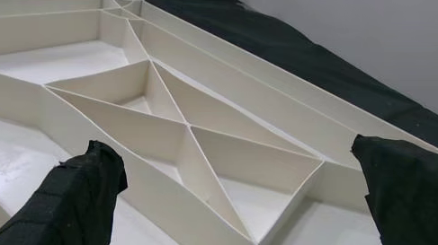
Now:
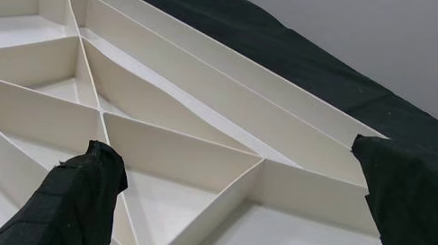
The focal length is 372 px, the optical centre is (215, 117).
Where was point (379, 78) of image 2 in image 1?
[406, 91]
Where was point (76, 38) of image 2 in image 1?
[148, 61]
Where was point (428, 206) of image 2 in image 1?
on the gripper
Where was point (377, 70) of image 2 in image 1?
[405, 83]
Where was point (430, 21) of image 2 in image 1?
out of view
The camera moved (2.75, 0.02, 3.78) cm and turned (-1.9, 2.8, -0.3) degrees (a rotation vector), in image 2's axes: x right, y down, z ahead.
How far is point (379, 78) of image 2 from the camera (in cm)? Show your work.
Match in image 1: (406, 91)
Lens distortion: small
Corrected for the turn = (406, 91) rotated by (1.9, -2.8, 0.3) degrees = (384, 80)
Disparity in x = 384 - 379 = 5 px, too small to triangulate
Estimated depth ≈ 61.8 cm
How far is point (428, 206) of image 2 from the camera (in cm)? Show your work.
Match in image 1: it moves with the camera, so can't triangulate
Estimated depth ≈ 7.2 cm
